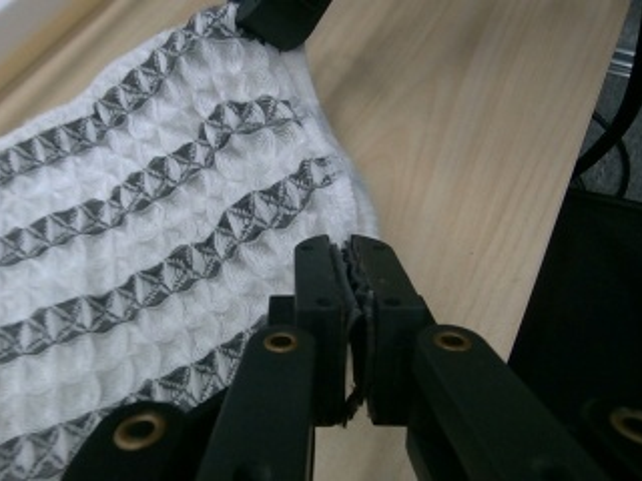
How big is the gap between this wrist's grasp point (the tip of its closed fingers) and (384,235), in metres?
0.041

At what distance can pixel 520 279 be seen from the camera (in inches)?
5.53

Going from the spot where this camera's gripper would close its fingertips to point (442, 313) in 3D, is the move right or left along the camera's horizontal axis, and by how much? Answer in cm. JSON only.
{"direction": "right", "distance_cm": 3.2}

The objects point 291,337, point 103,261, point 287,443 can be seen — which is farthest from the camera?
point 103,261

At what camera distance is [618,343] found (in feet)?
0.679

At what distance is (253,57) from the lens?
0.508 ft

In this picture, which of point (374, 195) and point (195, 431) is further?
point (374, 195)

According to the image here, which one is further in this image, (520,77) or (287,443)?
(520,77)

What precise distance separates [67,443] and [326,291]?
9.5cm

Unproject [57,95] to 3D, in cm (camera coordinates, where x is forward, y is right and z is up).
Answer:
(19.0, -11.9, 6.6)

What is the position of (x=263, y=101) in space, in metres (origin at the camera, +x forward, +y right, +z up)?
(0.154, -0.020, 0.049)

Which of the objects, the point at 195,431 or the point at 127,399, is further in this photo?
the point at 127,399

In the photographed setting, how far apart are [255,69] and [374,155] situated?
53 mm

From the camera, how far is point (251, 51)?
0.154 meters

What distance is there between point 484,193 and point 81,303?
0.140m

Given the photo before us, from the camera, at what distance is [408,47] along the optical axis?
188 millimetres

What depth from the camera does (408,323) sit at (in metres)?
0.075

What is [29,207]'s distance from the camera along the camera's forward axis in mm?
155

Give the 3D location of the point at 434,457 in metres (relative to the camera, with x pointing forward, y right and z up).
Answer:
(0.067, 0.017, -0.033)

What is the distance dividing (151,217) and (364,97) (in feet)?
0.315

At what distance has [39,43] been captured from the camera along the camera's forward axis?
0.645 ft

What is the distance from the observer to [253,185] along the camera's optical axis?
141 millimetres

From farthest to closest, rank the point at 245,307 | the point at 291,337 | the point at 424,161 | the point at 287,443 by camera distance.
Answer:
the point at 424,161 → the point at 245,307 → the point at 291,337 → the point at 287,443

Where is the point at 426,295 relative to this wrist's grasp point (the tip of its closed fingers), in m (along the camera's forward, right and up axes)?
(0.026, 0.028, -0.010)

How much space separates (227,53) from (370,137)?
0.061 m

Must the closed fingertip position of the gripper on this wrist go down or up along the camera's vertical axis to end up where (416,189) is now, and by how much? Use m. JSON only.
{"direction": "up", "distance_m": 0.026}
